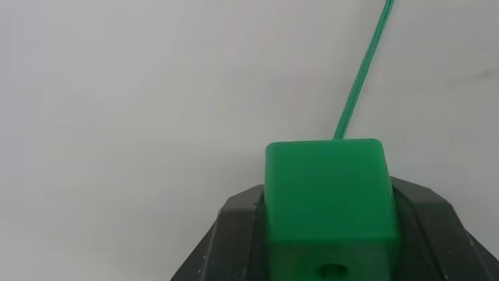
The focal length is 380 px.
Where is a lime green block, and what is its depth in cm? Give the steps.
Location: (328, 198)
Edges: (266, 223), (395, 218)
Span in the image = √((395 − 266)² + (223 − 218)²) = 129 px
Actual span ≈ 2.7 cm
Distance from the camera = focal length × actual span / span in the image = 380 × 2.7 / 129 = 8.0 cm
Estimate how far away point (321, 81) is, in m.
0.118
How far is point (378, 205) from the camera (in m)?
0.079
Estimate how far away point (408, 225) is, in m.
0.074
